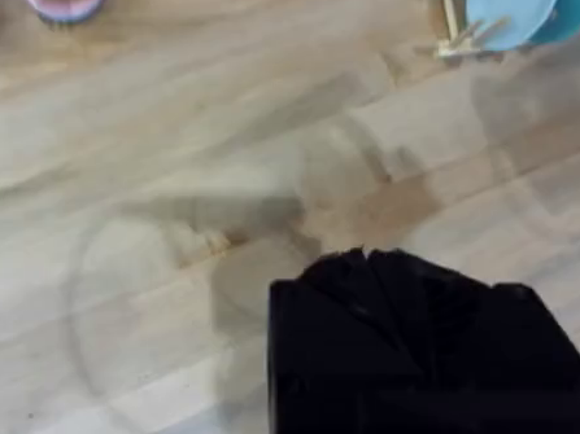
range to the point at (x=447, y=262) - 20 in
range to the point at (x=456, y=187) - 20 in
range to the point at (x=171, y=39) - 19 in
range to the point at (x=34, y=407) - 17 in
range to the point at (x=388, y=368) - 5 in
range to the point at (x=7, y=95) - 17 in
